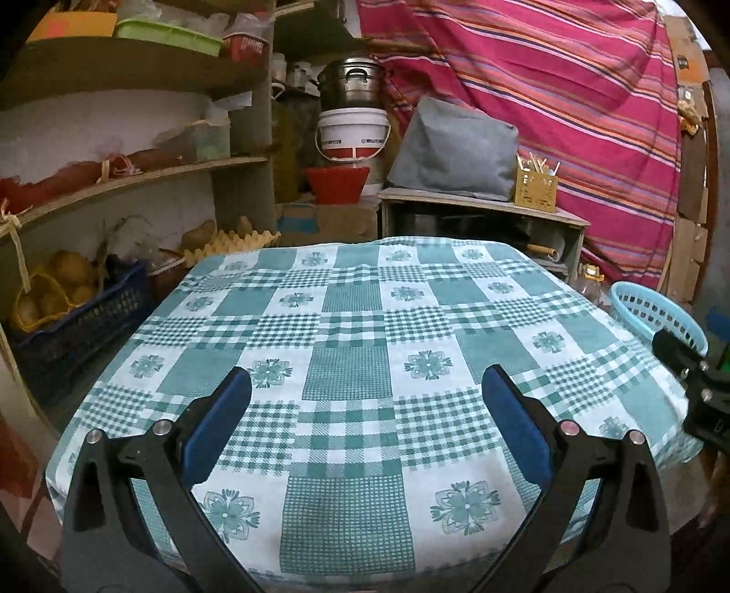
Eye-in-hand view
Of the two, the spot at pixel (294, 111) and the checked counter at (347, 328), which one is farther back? spot at pixel (294, 111)
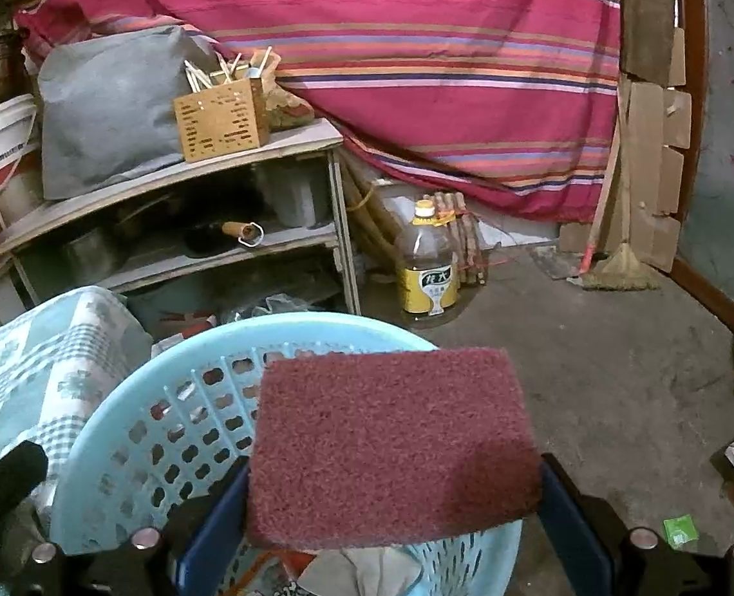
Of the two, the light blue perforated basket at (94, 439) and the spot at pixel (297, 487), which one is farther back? light blue perforated basket at (94, 439)
